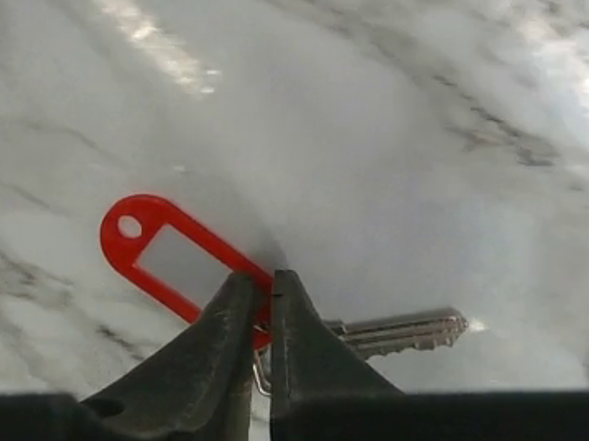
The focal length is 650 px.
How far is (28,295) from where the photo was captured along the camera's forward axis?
160 mm

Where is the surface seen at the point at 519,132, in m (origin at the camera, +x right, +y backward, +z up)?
(0.047, -0.136, 0.019)

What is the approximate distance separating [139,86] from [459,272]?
83mm

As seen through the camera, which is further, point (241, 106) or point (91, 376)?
point (91, 376)

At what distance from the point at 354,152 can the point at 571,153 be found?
0.046 meters

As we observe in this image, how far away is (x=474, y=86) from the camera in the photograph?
0.132 meters

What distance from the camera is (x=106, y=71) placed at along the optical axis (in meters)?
0.136

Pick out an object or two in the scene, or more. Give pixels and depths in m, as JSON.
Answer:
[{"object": "red-tagged key", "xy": [405, 329], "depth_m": 0.156}]

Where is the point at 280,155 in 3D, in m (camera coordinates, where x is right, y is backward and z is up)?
(-0.003, -0.141, 0.014)

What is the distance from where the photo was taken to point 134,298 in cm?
15.8

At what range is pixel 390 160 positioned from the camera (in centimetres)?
14.0

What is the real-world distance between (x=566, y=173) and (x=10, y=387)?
0.148 m

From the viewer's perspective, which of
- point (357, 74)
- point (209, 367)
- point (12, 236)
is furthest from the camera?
point (12, 236)

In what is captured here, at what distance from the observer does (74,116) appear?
14.1 cm

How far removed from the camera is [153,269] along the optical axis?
0.506 feet

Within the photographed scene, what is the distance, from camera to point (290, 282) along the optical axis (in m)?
0.136

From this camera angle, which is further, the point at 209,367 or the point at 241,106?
the point at 241,106

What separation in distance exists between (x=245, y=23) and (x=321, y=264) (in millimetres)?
56
